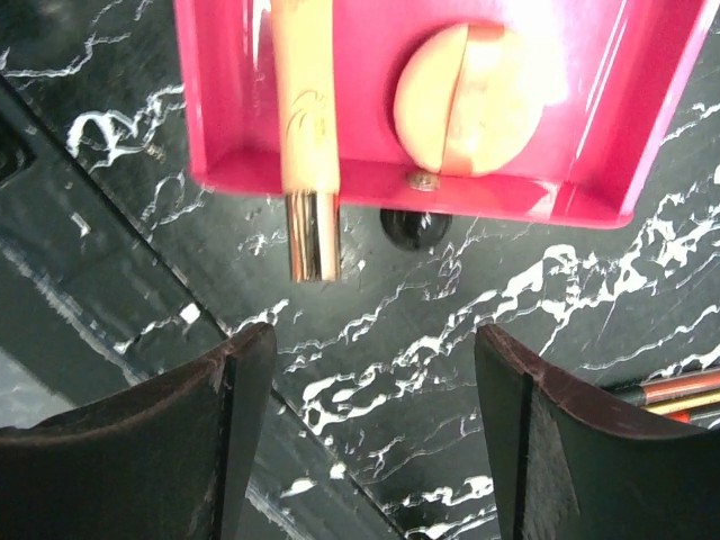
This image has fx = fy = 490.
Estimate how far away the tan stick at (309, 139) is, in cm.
15.8
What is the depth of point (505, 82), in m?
0.183
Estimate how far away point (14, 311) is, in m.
0.291
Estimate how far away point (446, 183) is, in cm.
20.0
